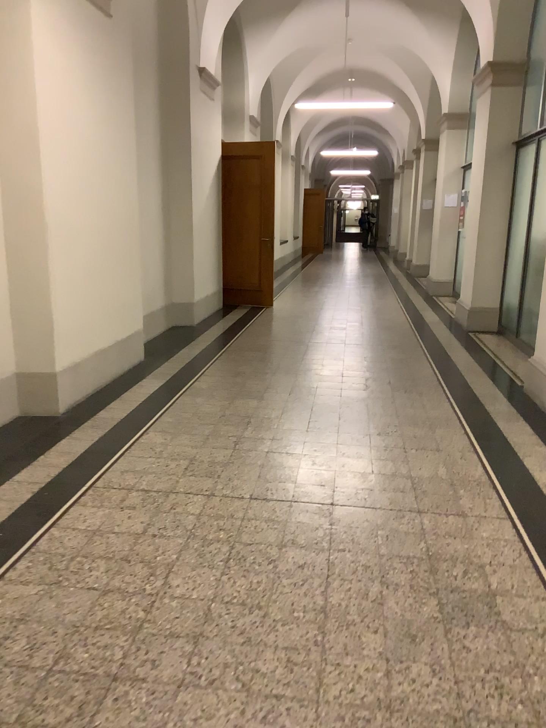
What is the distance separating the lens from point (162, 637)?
1.94 metres

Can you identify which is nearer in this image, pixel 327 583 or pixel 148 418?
pixel 327 583

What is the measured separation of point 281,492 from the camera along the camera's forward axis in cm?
299

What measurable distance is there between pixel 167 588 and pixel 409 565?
0.94 m

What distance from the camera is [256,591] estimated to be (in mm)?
2189

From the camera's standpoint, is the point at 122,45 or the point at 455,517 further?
the point at 122,45

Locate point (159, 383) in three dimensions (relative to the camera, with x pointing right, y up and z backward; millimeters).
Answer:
(-877, -217, -4695)

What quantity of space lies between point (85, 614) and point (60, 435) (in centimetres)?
178

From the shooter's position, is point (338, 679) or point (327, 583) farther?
point (327, 583)

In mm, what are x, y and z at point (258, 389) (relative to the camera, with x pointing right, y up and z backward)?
(-101, -260, -4664)

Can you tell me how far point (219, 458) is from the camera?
3389 millimetres

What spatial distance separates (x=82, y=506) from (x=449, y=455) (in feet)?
6.67

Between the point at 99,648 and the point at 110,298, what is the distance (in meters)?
3.43

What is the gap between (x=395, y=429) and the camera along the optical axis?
12.8ft

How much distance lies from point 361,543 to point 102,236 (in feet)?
10.5

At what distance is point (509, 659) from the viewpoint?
1.88 meters

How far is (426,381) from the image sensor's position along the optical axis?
16.3ft

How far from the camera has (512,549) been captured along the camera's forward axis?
8.28 ft

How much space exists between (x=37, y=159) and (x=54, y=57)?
26.7 inches

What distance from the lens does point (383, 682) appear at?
1.78m

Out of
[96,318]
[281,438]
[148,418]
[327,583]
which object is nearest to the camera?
[327,583]

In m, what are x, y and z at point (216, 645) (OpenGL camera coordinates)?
(-0.18, -0.92, -1.91)

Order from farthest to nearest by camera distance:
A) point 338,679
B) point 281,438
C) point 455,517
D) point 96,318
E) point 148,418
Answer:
point 96,318
point 148,418
point 281,438
point 455,517
point 338,679
